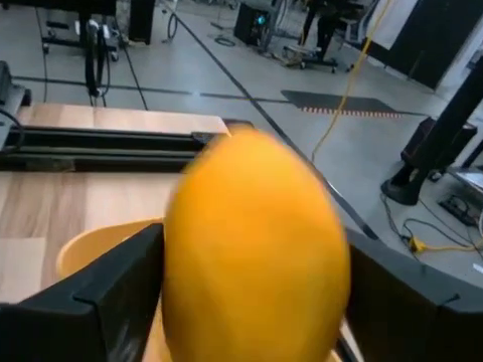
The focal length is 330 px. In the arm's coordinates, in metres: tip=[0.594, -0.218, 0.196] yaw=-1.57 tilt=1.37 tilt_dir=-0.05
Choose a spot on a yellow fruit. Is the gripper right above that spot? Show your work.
Yellow fruit: at (256, 246)
Spot straight below the gripper: (246, 240)
Gap right in the image ≈ -0.005 m (measured in the arm's xy plane; from this camera angle, the point appears right of the landing spot)
Gap up in the image ≈ -0.024 m
Image right, in the arm's axes = (cos(yaw), sin(yaw)) = (cos(-1.57), sin(-1.57)) = (0.001, -1.000)
Image up, in the arm's axes = (-sin(yaw), cos(yaw)) = (1.000, 0.001)
Move = gap right * image right + gap up * image up = -0.005 * (0.001, -1.000) + (-0.024) * (1.000, 0.001) = (-0.024, 0.005) m
New position = tip + move = (0.594, -0.218) + (-0.024, 0.005) = (0.570, -0.213) m
Length of the move = sqrt((-0.024)^2 + 0.005^2) = 0.025 m
Lined up (within 0.02 m)? 0.025 >= 0.02, so no
